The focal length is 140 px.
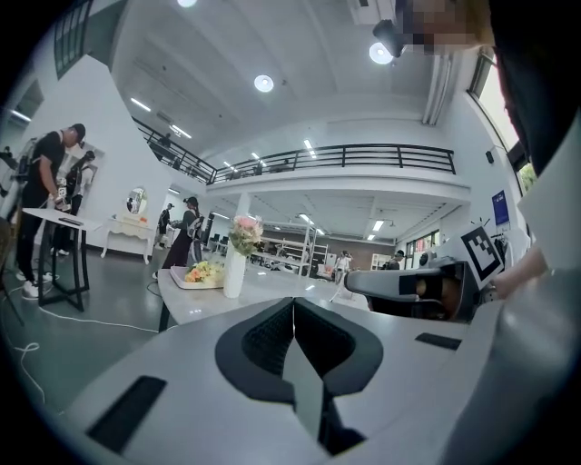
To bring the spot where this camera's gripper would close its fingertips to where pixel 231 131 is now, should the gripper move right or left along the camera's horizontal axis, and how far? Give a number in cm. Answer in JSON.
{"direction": "left", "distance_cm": 257.7}

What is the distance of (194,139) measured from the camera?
520.5 cm

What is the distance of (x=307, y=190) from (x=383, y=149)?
2019 millimetres

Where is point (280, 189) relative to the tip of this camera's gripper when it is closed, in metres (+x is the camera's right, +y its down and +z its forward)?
(-0.252, -1.062, 3.012)

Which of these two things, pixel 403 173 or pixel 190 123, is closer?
pixel 403 173

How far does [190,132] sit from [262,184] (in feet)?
18.142

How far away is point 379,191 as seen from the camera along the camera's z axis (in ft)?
7.340

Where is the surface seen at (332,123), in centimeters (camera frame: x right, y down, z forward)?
(123.8, -325.2, 338.8)

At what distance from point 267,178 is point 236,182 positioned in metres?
1.169

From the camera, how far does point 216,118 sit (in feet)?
13.804

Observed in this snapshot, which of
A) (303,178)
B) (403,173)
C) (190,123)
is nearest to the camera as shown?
(403,173)

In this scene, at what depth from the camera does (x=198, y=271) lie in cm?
46.3

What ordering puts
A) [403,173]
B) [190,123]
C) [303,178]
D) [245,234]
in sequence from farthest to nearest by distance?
[190,123]
[303,178]
[403,173]
[245,234]

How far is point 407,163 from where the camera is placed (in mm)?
2157

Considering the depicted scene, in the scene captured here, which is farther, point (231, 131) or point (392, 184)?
point (231, 131)

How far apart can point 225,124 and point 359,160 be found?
5.493 metres

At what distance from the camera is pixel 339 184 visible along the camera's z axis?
8.303ft

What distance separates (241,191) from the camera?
12.293 feet

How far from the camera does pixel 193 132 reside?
15.585 ft

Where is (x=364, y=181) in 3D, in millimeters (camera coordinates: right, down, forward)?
(1385, -971, 2332)

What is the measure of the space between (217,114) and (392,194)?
653.7 cm

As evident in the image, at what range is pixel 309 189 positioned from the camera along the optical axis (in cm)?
280.3

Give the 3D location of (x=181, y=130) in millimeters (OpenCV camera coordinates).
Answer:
(-5234, -4853, 4535)

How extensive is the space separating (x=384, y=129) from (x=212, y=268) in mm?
4902

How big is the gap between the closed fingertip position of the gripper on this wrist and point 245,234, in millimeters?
376
